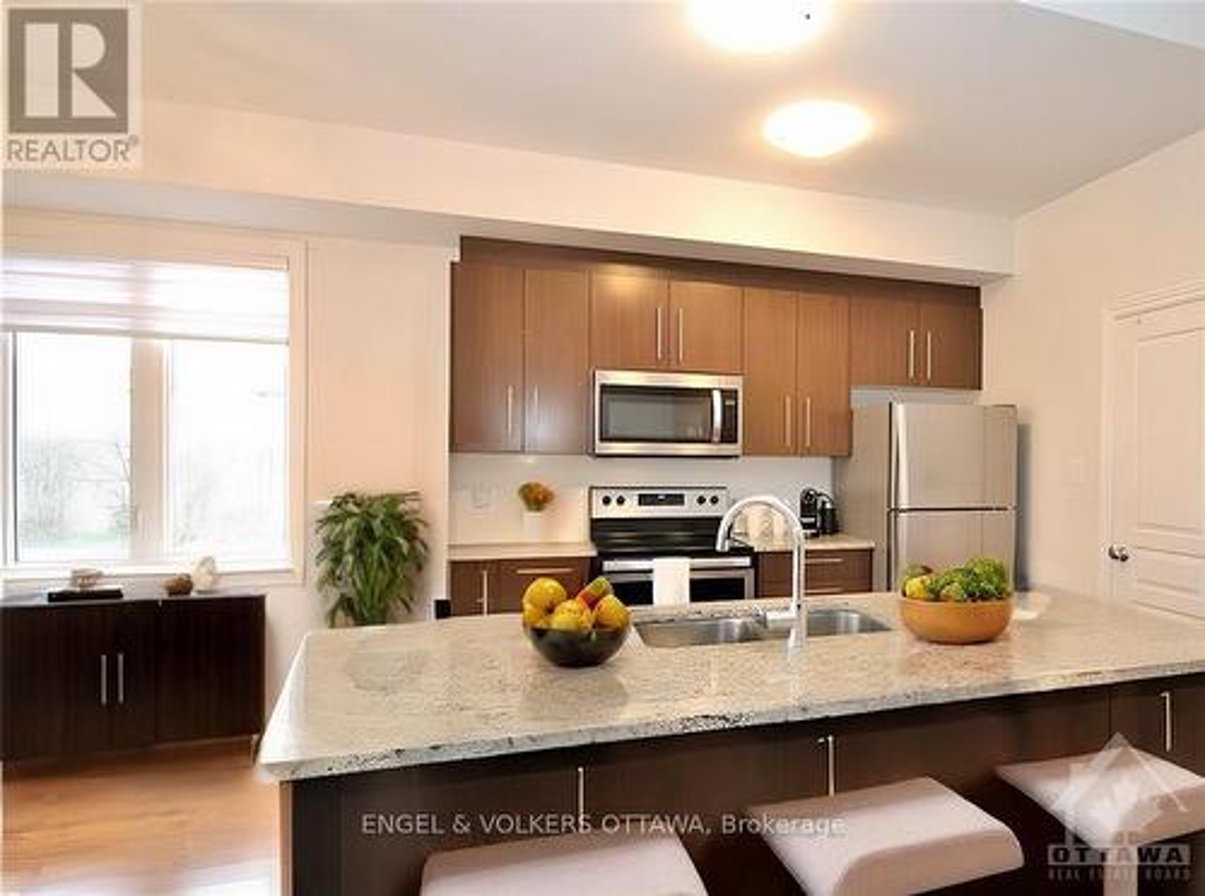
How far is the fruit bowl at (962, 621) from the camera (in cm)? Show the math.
Edges: (901, 621), (1010, 621)
True span: about 27.3 cm
Span in pixels = 1010 - 901 = 109 px
Focal length: about 680 px
Depth = focal length * true span / span in pixels = 680 * 27.3 / 109 = 170.3 cm
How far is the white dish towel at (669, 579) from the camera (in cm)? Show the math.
Edges: (670, 557), (670, 607)
True span: about 17.7 cm
Span in pixels = 607 - 557 = 50 px
Depth = focal length * true span / span in pixels = 680 * 17.7 / 50 = 240.7 cm
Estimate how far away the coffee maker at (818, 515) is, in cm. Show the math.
Edges: (813, 487), (813, 537)
True span: about 29.9 cm
Span in pixels = 537 - 487 = 50 px
Depth = focal length * true span / span in pixels = 680 * 29.9 / 50 = 406.6 cm
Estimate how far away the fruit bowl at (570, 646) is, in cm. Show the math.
Edges: (525, 633), (628, 633)
True span: about 22.7 cm
Span in pixels = 628 - 525 = 103 px
Depth = focal length * true span / span in pixels = 680 * 22.7 / 103 = 149.9 cm
